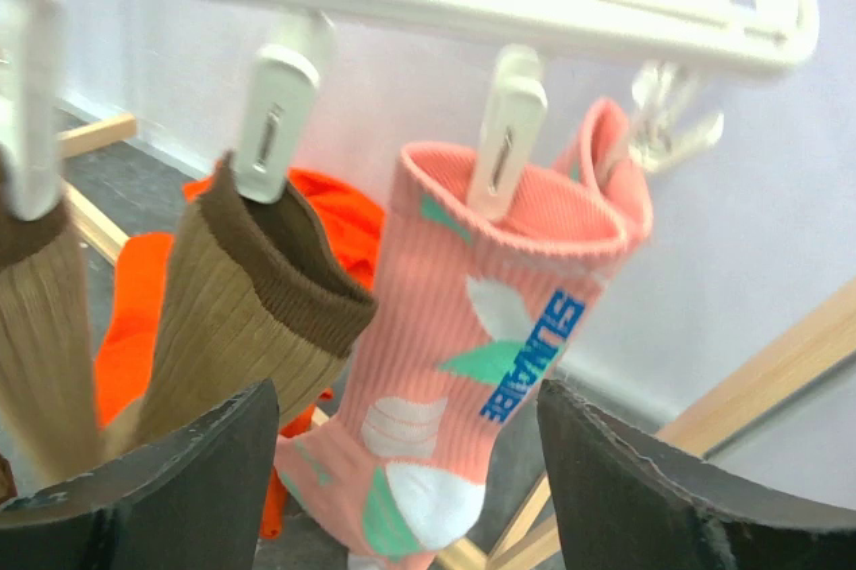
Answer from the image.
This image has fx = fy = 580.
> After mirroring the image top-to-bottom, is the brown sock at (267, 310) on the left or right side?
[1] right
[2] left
2
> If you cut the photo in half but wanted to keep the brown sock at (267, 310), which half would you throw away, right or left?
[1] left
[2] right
2
